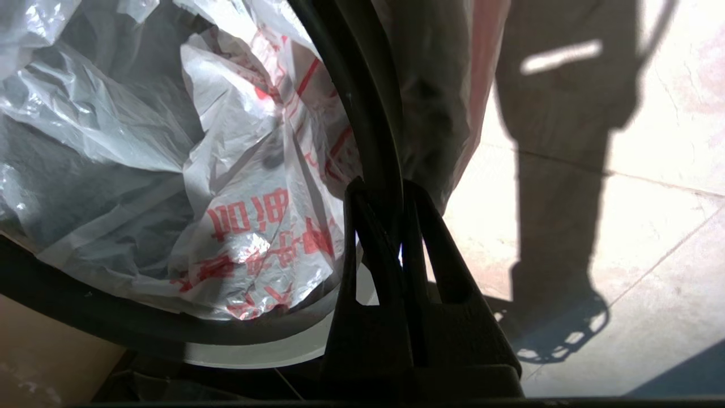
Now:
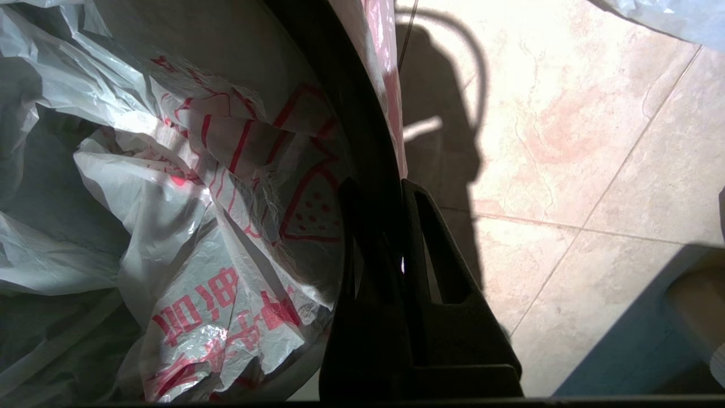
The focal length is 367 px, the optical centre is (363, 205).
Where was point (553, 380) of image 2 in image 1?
[656, 365]
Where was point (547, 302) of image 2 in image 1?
[664, 280]
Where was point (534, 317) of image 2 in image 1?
[642, 292]
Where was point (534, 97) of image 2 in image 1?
[694, 22]
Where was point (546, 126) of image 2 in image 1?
[704, 61]
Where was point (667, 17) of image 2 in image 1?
out of view
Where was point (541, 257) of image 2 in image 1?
[664, 227]
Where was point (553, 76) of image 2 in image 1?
out of view
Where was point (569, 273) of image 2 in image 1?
[702, 250]
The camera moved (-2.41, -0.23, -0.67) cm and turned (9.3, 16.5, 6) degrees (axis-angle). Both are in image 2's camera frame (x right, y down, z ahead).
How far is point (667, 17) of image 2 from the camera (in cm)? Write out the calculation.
Same point in image 1: out of view, so can't triangulate
Depth ≈ 29.8 cm
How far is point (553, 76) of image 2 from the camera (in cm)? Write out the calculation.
Same point in image 1: out of view, so can't triangulate
Depth ≈ 37.5 cm
